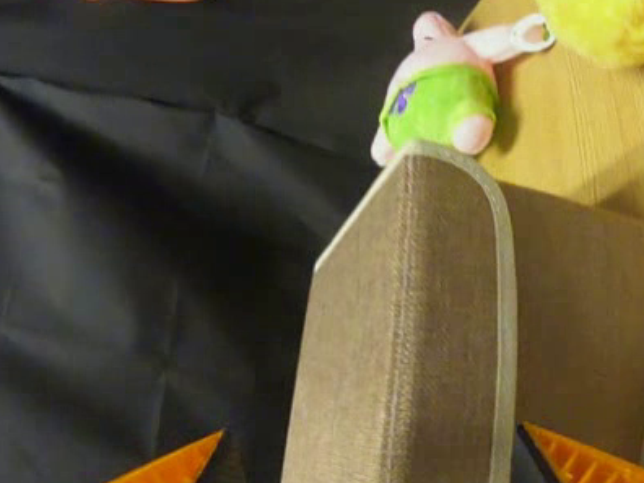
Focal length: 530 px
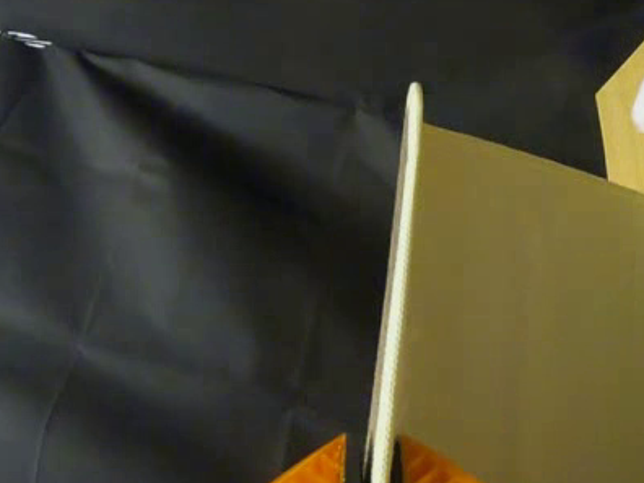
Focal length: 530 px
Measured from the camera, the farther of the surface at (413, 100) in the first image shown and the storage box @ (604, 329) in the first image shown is the surface at (413, 100) in the first image shown.
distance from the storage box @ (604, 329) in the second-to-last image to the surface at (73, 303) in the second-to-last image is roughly 96.1 cm
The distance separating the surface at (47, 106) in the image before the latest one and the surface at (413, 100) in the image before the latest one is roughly 93.5 cm.
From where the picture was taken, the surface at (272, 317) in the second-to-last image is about 104.7 cm away.
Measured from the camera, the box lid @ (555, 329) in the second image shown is 17.8 cm away.
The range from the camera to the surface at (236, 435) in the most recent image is 73.6 cm.
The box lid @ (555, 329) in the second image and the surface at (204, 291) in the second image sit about 70.3 cm from each other.
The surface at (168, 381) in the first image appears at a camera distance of 95.0 cm.
